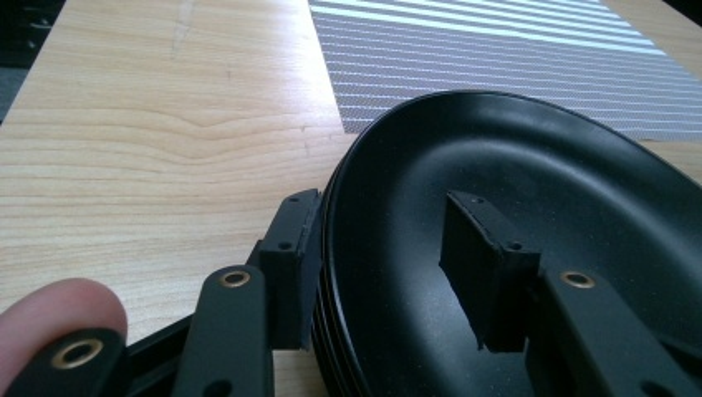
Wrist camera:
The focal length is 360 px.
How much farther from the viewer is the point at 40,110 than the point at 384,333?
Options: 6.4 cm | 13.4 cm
6.4 cm
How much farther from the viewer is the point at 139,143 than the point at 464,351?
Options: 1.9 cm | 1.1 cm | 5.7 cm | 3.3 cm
5.7 cm
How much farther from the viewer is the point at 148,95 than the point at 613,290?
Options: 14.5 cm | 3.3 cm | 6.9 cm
14.5 cm
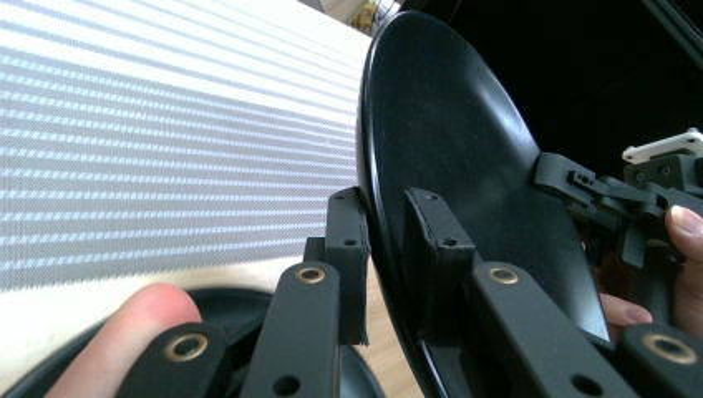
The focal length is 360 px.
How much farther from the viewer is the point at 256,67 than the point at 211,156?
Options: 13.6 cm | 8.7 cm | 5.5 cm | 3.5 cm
8.7 cm
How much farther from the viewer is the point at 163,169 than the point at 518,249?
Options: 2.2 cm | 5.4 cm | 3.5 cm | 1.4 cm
5.4 cm
